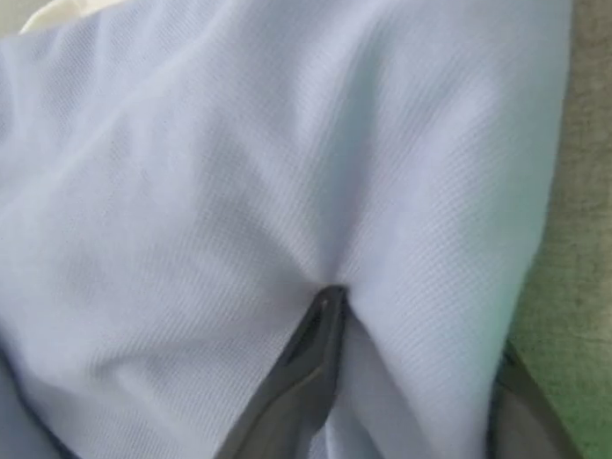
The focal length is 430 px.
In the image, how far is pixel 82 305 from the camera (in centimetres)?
13.1

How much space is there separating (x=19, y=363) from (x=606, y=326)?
0.171m

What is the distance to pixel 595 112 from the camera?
79mm

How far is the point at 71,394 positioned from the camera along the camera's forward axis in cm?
14.2

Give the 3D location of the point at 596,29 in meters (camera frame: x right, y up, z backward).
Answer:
(0.060, 0.042, -0.081)

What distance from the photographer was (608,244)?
0.075 metres

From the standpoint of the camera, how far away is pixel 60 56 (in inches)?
6.01

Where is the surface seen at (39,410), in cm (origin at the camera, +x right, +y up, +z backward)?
(-8.6, -5.9, -15.7)

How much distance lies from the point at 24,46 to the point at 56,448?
0.449 ft

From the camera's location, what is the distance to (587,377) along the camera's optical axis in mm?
76

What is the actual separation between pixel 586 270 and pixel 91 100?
140mm

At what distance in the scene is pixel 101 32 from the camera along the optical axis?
144 mm

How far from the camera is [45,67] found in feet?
0.511

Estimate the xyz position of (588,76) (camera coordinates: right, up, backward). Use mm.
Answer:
(58, 32, -81)

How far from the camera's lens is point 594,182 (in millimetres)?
78
